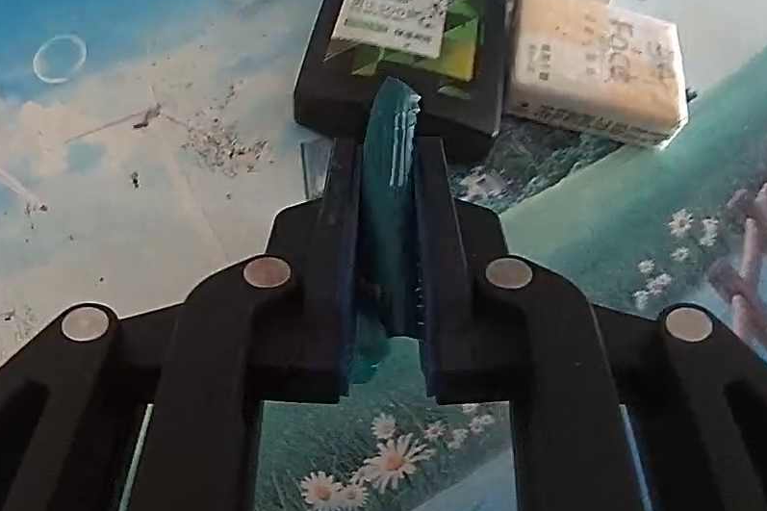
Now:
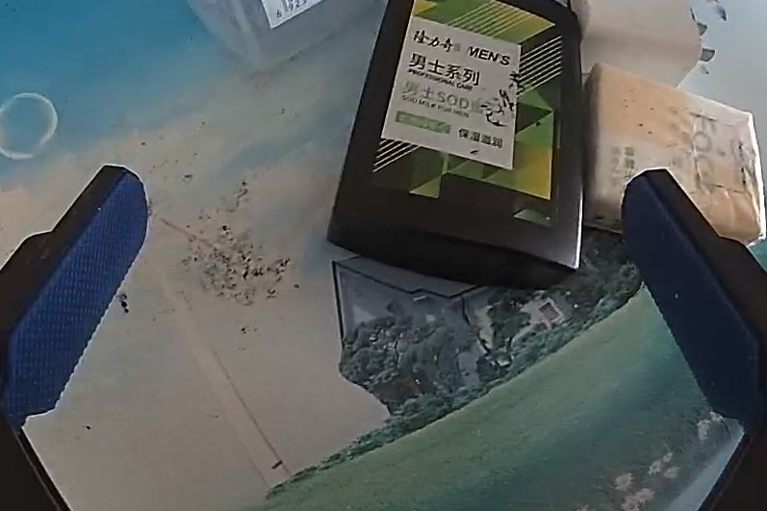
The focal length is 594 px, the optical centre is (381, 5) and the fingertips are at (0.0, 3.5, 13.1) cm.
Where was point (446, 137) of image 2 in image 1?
[384, 35]
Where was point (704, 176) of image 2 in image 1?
[619, 69]
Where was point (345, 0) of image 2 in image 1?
out of view
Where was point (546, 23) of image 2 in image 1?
out of view
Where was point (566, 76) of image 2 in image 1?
out of view
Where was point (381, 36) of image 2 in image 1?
out of view
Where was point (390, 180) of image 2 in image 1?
[336, 65]
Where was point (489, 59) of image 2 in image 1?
out of view
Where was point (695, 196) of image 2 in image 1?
[609, 84]
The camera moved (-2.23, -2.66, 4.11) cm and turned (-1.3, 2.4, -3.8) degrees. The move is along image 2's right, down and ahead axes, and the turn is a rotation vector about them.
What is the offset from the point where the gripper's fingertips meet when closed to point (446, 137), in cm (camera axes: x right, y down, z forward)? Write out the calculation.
Match in image 1: (384, 35)
Lens distortion: small
Corrected for the turn = (384, 35) rotated by (1.3, -2.4, 3.8) degrees = (358, 21)
Parallax in y = 21 − 137 = -116 px
Pixels from centre = 21 − 5 = 16 px
Depth = (focal length × move down − pixels from centre × move ahead) ÷ parallax = (594 × (-2.66) − 16 × 4.11) ÷ (-116) = (-1580.04 − 65.76) ÷ (-116) = -1645.8 ÷ (-116) = 14.2 cm
Right of the camera = (x − centre x) × depth ÷ focal length = (446 − 381) × 14.2 ÷ 594 = 1.6 cm
Down from the camera = (y − centre y) × depth ÷ focal length = (137 − 5) × 14.2 ÷ 594 = 3.2 cm
Offset = (right, down, depth) − fingertips = (1.6, 3.2, 14.2) − (0.0, 3.5, 13.1) = (1.6, -0.3, 1.1) cm
Would the fingertips close on that exact spot? maybe
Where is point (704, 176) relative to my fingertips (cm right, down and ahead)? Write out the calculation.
Match in image 1: (619, 69)
Lens distortion: too large to triangulate
Depth ≈ 14.4 cm
Right of the camera ≈ 9.1 cm
Down from the camera ≈ 4.8 cm
Offset = (right, down, depth) − fingertips = (9.1, 4.8, 14.4) − (0.0, 3.5, 13.1) = (9.1, 1.3, 1.3) cm
Would the fingertips close on that exact spot? no
